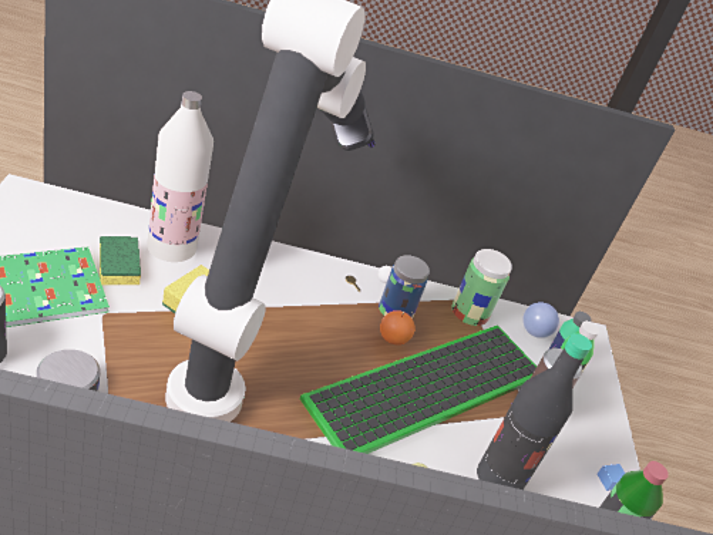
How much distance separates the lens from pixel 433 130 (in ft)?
5.05

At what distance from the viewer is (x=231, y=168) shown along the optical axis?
163.9 cm

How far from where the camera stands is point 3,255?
1.29 metres

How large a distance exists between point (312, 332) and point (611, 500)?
53.9 centimetres

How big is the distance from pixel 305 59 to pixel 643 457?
186.4 cm

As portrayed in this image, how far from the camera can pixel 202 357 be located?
1087 millimetres

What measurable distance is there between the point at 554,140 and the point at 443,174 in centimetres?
23.0

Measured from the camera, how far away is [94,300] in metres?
1.27

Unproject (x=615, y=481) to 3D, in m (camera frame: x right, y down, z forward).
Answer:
(0.404, 0.333, 1.233)

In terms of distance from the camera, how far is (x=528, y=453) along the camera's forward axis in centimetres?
111.6

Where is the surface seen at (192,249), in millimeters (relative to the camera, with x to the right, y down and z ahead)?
(-292, -32, 1409)

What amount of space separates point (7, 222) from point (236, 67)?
0.50 m

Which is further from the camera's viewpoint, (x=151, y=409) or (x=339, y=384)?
(x=339, y=384)

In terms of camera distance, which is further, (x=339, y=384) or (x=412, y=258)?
(x=412, y=258)

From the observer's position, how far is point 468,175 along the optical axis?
1.60m

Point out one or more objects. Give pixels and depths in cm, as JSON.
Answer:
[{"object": "keyboard", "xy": [419, 390], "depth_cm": 128.5}, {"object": "jar", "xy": [404, 286], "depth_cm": 136.2}, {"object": "bottle", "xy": [180, 182], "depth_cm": 129.0}, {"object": "book", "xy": [36, 283], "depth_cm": 126.5}]

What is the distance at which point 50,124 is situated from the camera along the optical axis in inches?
63.52

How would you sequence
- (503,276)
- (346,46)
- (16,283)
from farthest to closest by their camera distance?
(503,276)
(16,283)
(346,46)
